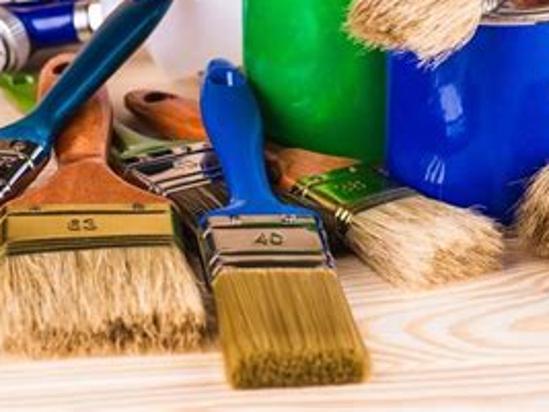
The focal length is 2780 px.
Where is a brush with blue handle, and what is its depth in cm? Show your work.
Location: (268, 262)
Endpoints: (210, 64), (305, 382)
Size in pixels = √((305 − 210)² + (382 − 64)²) = 332 px
Physical size ≈ 14.1 cm
Depth = focal length × physical size ÷ size in pixels = 2780 × 14.1 ÷ 332 = 118.1 cm
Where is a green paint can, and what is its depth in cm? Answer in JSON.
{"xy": [313, 21], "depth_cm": 130.6}
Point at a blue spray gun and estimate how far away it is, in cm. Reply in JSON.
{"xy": [1, 5], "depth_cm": 149.0}
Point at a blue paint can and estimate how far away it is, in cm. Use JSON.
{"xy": [502, 95], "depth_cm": 125.0}
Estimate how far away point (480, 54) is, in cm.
124.2
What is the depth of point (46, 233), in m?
1.218
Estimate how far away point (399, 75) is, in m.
1.272
